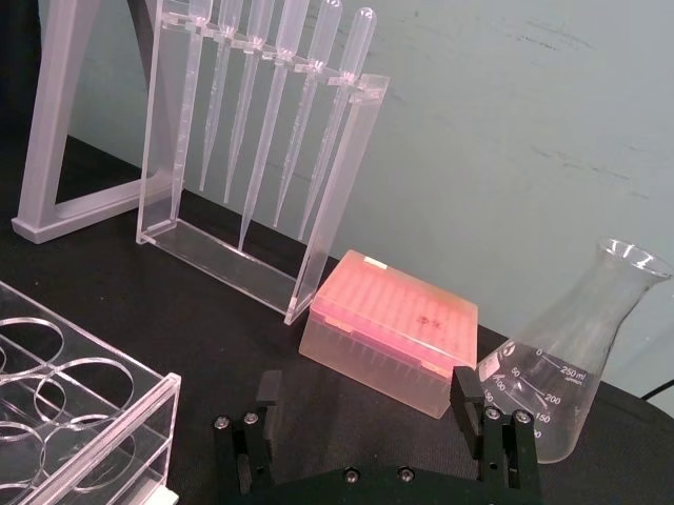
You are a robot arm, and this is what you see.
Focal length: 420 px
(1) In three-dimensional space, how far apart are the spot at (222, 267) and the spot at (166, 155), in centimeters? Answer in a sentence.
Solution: The real-world distance between the spot at (222, 267) and the spot at (166, 155) is approximately 10 cm.
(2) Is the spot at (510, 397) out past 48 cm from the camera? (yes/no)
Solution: no
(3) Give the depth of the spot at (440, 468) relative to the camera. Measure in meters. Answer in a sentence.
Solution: The distance between the lens and the spot at (440, 468) is 0.26 m.
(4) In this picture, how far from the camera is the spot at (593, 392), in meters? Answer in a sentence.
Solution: In this image, the depth of the spot at (593, 392) is roughly 0.26 m.
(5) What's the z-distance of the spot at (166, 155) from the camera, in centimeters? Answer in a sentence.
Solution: Along the camera's viewing axis, the spot at (166, 155) is 33 cm out.
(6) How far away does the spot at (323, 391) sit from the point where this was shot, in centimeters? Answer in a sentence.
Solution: The estimated depth of the spot at (323, 391) from the camera is 28 cm.
